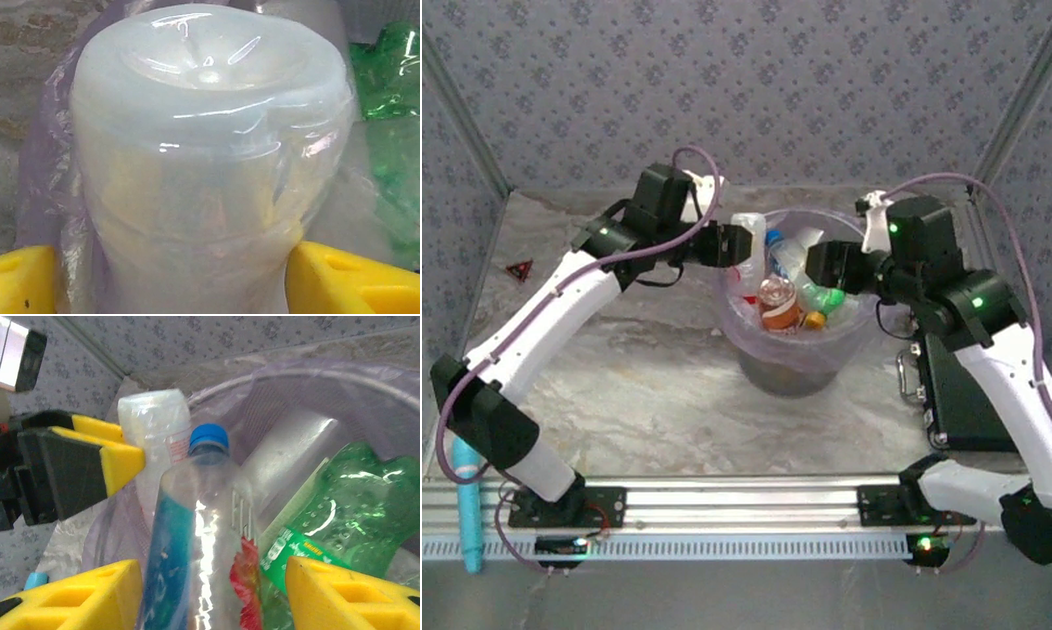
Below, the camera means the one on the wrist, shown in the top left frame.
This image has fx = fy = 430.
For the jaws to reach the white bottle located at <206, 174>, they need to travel 0.6cm to the right, 2.9cm up and 0.6cm back.
